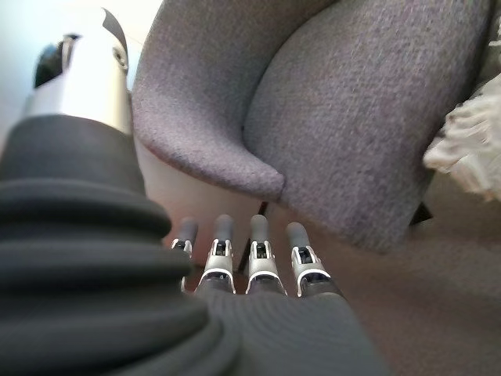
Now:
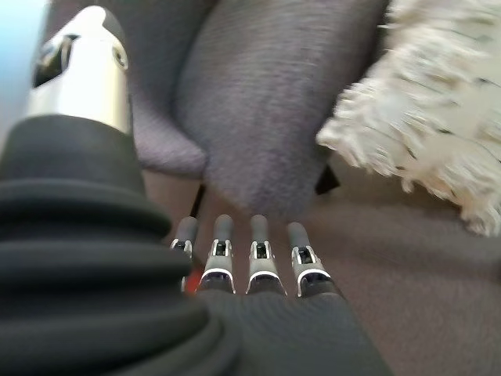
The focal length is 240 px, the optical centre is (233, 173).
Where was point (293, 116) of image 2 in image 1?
[393, 136]
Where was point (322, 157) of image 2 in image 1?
[423, 183]
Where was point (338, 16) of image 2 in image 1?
[441, 36]
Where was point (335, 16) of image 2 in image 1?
[437, 35]
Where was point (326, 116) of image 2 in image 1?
[431, 136]
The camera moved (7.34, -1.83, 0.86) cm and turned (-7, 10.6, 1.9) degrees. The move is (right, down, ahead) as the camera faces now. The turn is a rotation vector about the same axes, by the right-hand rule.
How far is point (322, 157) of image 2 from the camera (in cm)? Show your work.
In image 1: (423, 183)
Lens distortion: too large to triangulate
Estimated depth: about 46.3 cm
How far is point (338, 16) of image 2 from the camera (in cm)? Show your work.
In image 1: (441, 36)
Lens distortion: too large to triangulate
Estimated depth: about 39.9 cm
